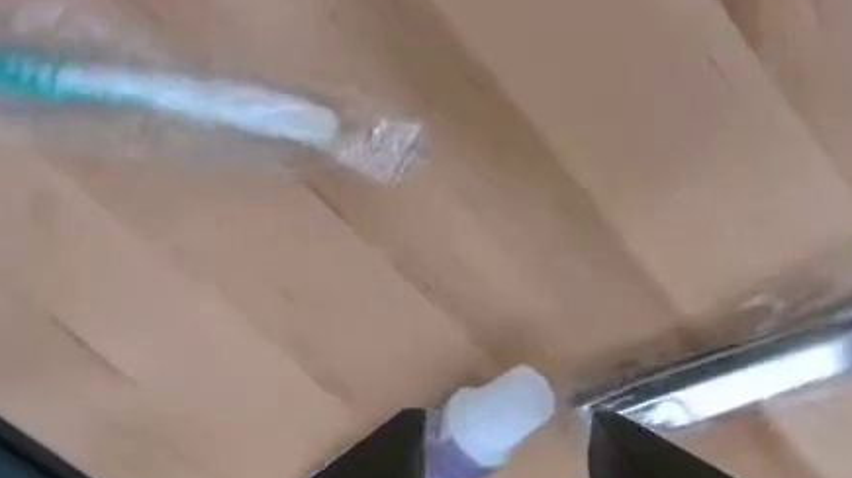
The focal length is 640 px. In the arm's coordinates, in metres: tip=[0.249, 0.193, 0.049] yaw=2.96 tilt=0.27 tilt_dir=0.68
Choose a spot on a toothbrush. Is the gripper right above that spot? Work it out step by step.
Toothbrush: pixel (2, 73)
Spot straight below the gripper: (546, 273)
Gap right in the picture ~ -0.131 m
Gap up in the picture ~ 0.044 m
Picture right, in the arm's axes = (cos(yaw), sin(yaw)) = (cos(2.96), sin(2.96)) = (-0.984, 0.181)
Picture up, in the arm's axes = (-sin(yaw), cos(yaw)) = (-0.181, -0.984)
Move = gap right * picture right + gap up * picture up = -0.131 * (-0.984, 0.181) + 0.044 * (-0.181, -0.984) = (0.121, -0.067) m
Goal = tip + move = (0.249, 0.193) + (0.121, -0.067) = (0.370, 0.126) m
Distance to move = sqrt(0.121**2 + (-0.067)**2) = 0.138 m
Lined up (within 0.02 m)? 0.138 >= 0.02, so no
